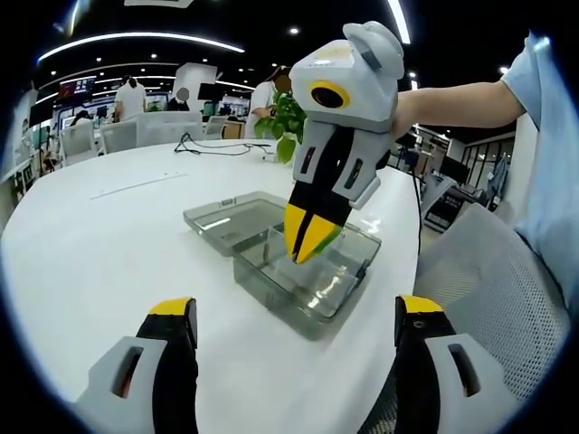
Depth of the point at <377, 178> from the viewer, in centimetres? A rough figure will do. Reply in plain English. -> The point at <377, 178> appears at a camera distance of 14 cm.
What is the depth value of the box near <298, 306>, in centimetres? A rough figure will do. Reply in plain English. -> The z-distance from the camera to the box near <298, 306> is 14 cm.
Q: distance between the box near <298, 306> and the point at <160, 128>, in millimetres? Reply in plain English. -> A string stretched from the box near <298, 306> to the point at <160, 128> would measure 1191 mm.
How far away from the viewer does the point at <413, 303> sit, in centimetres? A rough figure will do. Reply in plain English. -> The point at <413, 303> is at a depth of 8 cm.
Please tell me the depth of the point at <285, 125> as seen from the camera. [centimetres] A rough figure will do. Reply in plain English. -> The point at <285, 125> has a depth from the camera of 63 cm.
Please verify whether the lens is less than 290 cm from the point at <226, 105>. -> No
